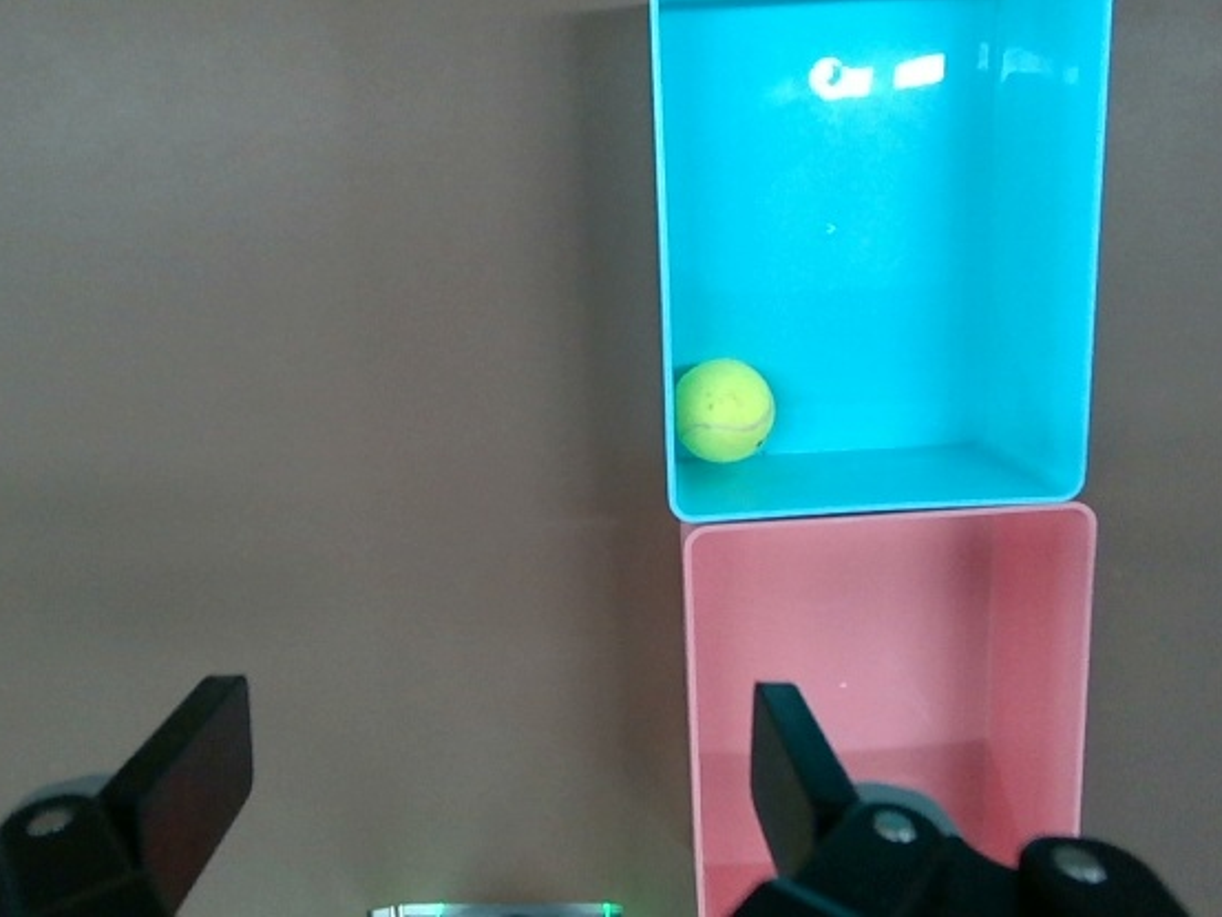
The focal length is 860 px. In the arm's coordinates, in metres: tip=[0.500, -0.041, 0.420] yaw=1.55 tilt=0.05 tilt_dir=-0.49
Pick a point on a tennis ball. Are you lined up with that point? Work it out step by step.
Tennis ball: at (723, 396)
Spot straight below the gripper: (555, 379)
Error right in the picture ≈ 0.104 m
Error up in the picture ≈ -0.003 m
Picture right, in the arm's axes = (cos(yaw), sin(yaw)) = (cos(1.55), sin(1.55)) = (0.021, 1.000)
Picture up, in the arm's axes = (-sin(yaw), cos(yaw)) = (-1.000, 0.021)
Move = error right · picture right + error up · picture up = 0.104 · (0.021, 1.000) + (-0.003) · (-1.000, 0.021) = (0.005, 0.104) m
New position = tip + move = (0.500, -0.041) + (0.005, 0.104) = (0.505, 0.063) m
Distance to move = √(0.005² + 0.104²) = 0.104 m
Lined up (within 0.02 m)? 0.104 ≥ 0.02, so no
